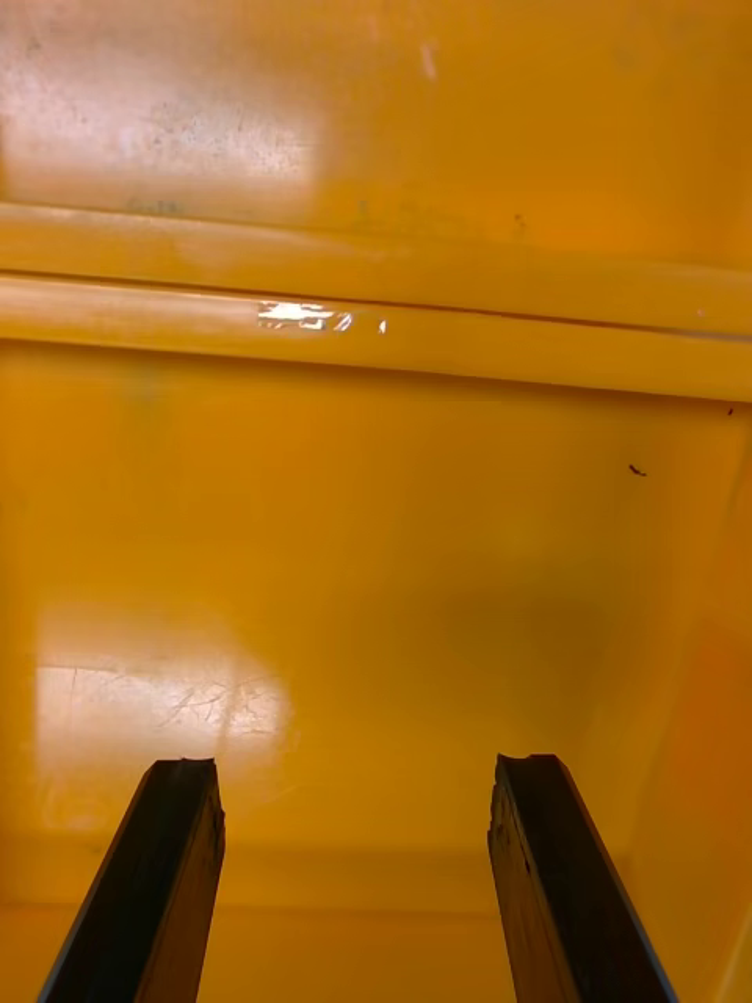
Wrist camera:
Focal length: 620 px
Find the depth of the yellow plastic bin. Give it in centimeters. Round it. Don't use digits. Twenty-two centimetres.
